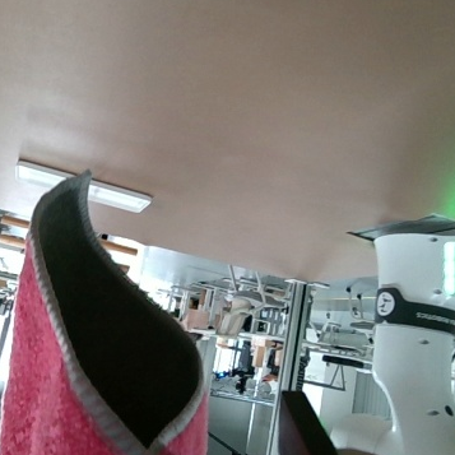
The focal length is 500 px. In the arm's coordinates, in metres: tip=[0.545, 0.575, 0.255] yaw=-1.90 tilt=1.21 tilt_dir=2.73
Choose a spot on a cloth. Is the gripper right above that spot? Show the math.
Cloth: pixel (105, 428)
Where the gripper would land: above the picture
Gap right in the picture ≈ -0.008 m
Gap up in the picture ≈ 0.011 m (measured parallel to the ground, though from here the point appears below the landing spot)
Picture right, in the arm's axes = (cos(yaw), sin(yaw)) = (cos(-1.90), sin(-1.90)) = (-0.323, -0.946)
Picture up, in the arm's axes = (-sin(yaw), cos(yaw)) = (0.946, -0.323)
Move = gap right * picture right + gap up * picture up = -0.008 * (-0.323, -0.946) + 0.011 * (0.946, -0.323) = (0.013, 0.004) m
Goal = tip + move = (0.545, 0.575) + (0.013, 0.004) = (0.558, 0.579) m
Distance to move = sqrt(0.013^2 + 0.004^2) = 0.014 m
Lined up (within 0.02 m)? 0.014 < 0.02, so yes
